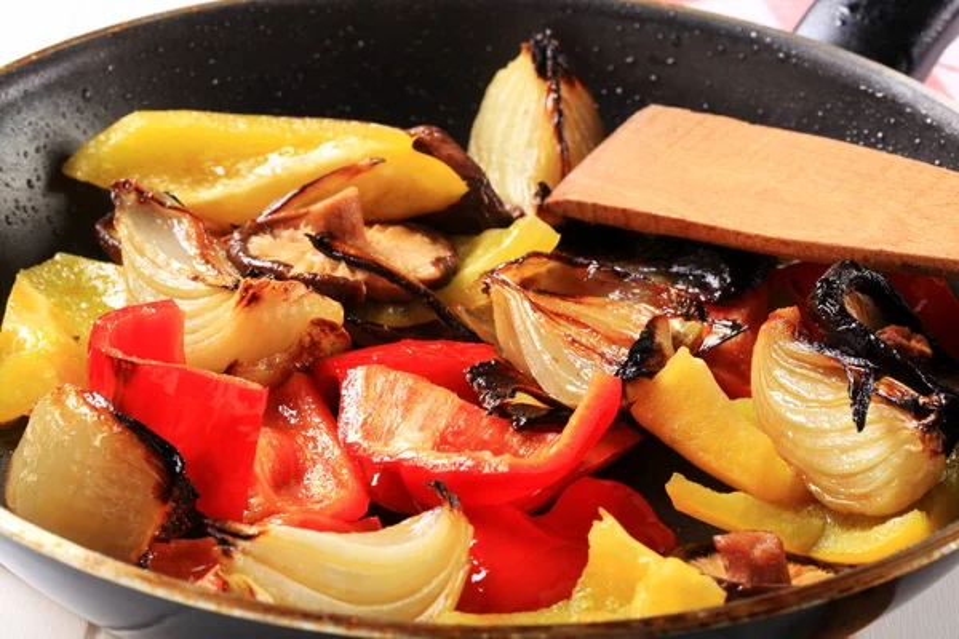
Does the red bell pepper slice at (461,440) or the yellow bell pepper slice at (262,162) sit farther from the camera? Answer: the yellow bell pepper slice
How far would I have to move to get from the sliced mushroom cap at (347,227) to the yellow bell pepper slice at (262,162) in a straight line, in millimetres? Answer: 42 millimetres
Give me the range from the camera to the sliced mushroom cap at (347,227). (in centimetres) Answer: 40.1 centimetres
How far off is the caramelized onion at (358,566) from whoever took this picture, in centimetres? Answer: 30.7 centimetres
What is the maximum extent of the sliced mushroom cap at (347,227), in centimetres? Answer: 5.3 centimetres
